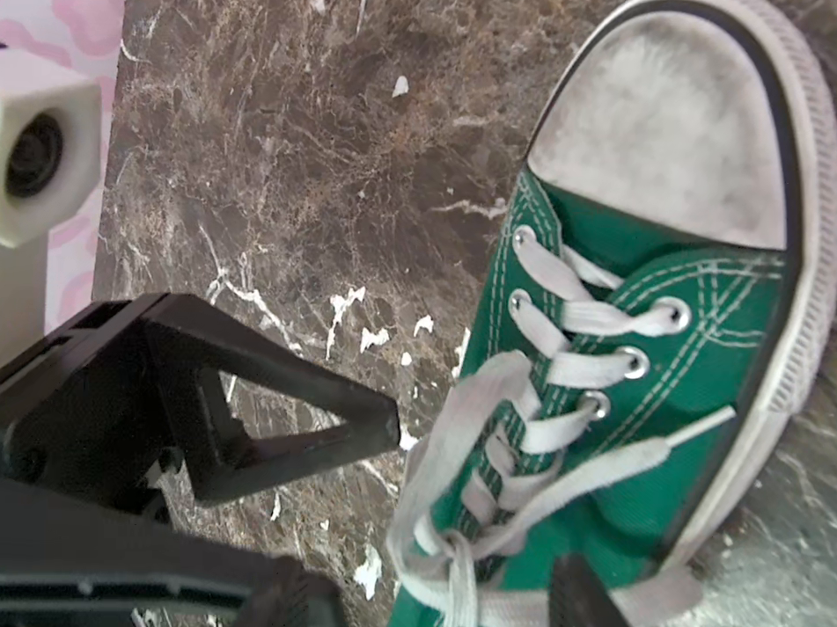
If something struck the shoe on its left as seen in the photo, would the shoe move toward the middle or the edge of the frame?
the edge
For someone behind the camera facing the same way, is the shoe on their right-hand side?
yes
Hooking the scuffed white toe cap at (659, 141) and towing it leftward across the picture would take it which way, toward the centre or away from the centre?
toward the centre
